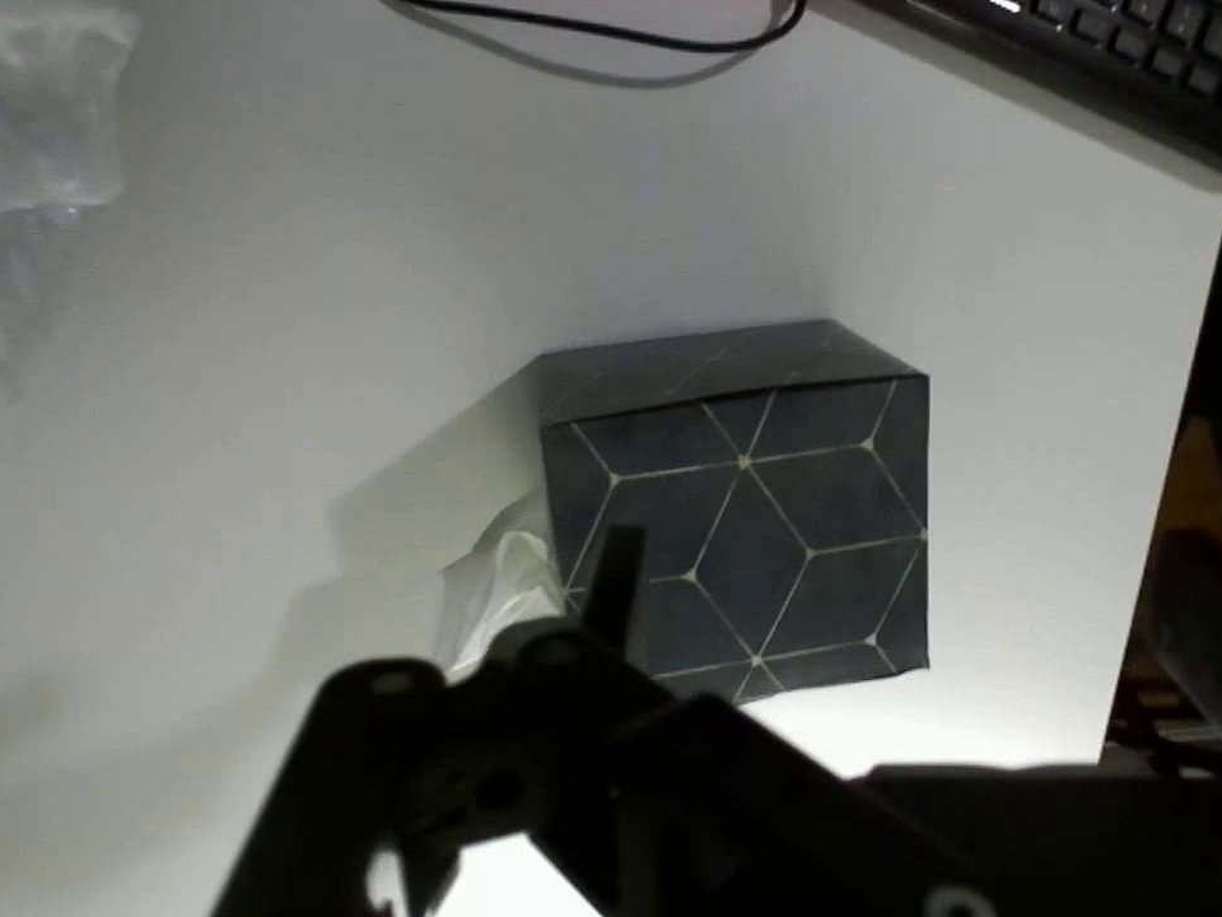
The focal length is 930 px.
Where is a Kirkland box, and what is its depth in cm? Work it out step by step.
Location: (730, 437)
Opposite edges: (554, 538), (925, 492)
Size in the image = sqrt((925 - 554)^2 + (538 - 492)^2) = 374 px
Actual size ≈ 12.6 cm
Depth = focal length * actual size / size in the image = 930 * 12.6 / 374 = 31.3 cm
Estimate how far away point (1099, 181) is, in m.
0.419
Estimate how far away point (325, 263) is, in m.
0.367
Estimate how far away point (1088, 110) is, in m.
0.407
